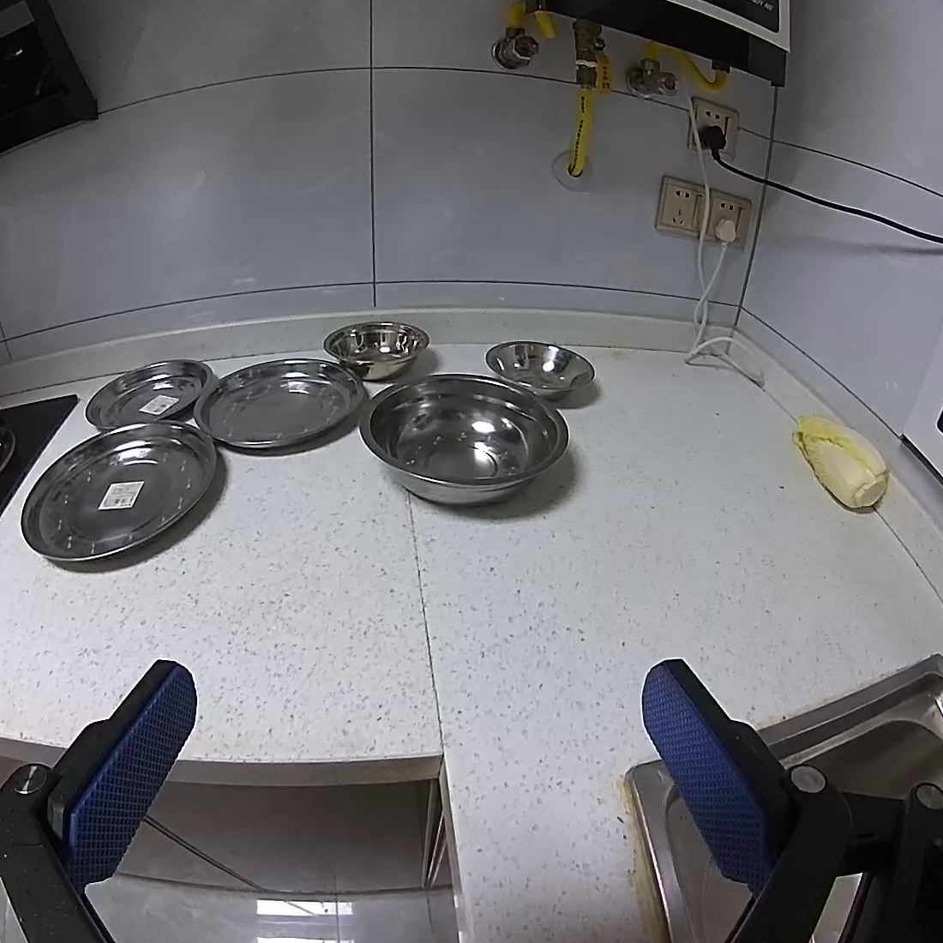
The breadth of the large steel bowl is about 181 millimeters.
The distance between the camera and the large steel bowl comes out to 522 millimeters.
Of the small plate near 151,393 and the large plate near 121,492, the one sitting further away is the small plate.
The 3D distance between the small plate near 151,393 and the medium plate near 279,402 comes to 193 millimeters.
